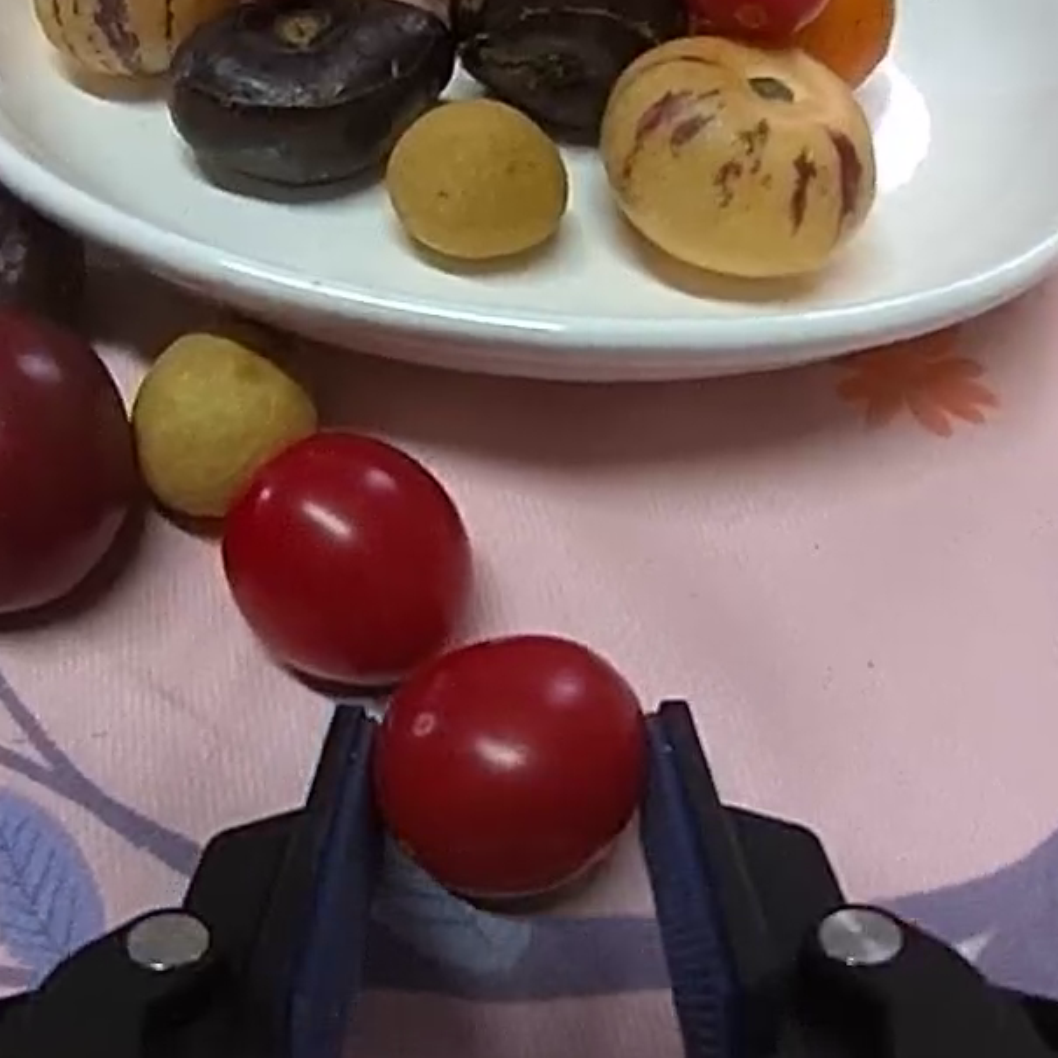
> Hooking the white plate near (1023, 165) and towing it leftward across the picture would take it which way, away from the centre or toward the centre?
toward the centre
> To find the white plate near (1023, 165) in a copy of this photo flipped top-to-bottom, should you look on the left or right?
right
